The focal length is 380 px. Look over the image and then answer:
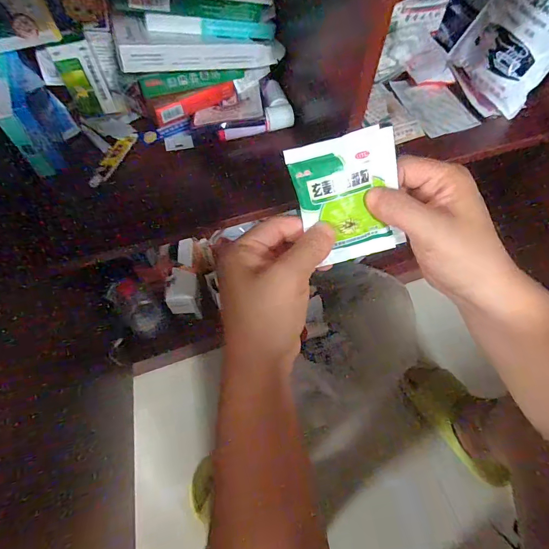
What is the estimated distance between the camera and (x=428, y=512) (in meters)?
0.73

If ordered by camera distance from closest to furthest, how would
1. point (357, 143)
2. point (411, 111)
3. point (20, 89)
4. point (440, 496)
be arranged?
1. point (357, 143)
2. point (20, 89)
3. point (411, 111)
4. point (440, 496)

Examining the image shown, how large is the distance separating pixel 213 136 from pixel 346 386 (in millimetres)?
578

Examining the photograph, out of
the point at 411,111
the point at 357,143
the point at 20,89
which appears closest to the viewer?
the point at 357,143

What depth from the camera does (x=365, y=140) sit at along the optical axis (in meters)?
0.23

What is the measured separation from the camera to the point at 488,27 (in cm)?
60.5

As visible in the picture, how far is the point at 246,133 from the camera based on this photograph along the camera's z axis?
0.56m

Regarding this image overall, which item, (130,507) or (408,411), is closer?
(130,507)

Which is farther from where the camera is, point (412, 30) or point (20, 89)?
point (412, 30)

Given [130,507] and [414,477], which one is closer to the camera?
[130,507]

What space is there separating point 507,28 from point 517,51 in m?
0.04

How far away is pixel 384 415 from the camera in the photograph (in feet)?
2.64

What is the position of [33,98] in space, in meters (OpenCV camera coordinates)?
(-0.318, -0.234, 0.503)

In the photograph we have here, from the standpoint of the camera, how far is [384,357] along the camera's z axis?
0.82m

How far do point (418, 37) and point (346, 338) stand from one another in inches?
23.37

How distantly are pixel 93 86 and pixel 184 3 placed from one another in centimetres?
17.2

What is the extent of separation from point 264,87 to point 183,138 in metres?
0.15

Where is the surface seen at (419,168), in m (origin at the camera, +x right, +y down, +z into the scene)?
(0.097, -0.070, 0.246)

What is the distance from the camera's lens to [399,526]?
74.1 cm

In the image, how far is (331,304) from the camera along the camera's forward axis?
2.747ft

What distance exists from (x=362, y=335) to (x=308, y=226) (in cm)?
62.8

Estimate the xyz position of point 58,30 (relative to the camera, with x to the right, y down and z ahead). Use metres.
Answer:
(-0.277, -0.315, 0.486)

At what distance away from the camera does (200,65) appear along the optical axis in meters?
0.51
